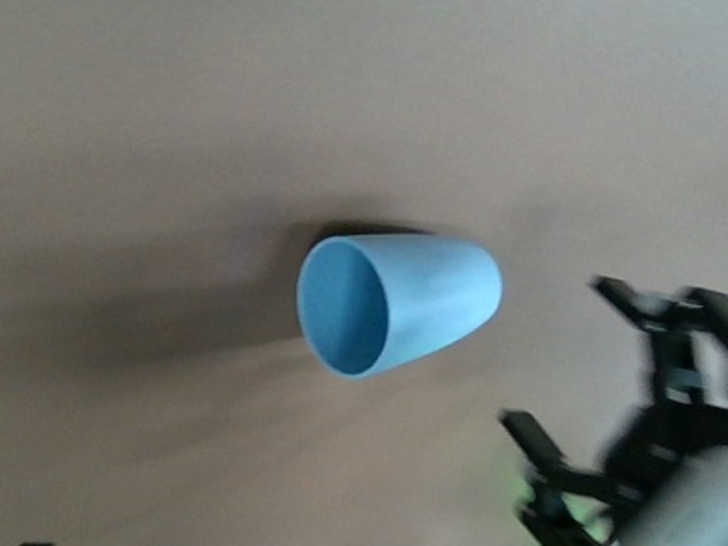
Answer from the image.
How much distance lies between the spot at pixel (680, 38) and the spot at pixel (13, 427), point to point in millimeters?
About 487 mm

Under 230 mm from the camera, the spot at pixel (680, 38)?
No

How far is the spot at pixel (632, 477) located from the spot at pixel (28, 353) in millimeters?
About 325 mm

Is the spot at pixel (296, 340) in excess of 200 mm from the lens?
Yes

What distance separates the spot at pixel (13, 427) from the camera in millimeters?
About 349 mm

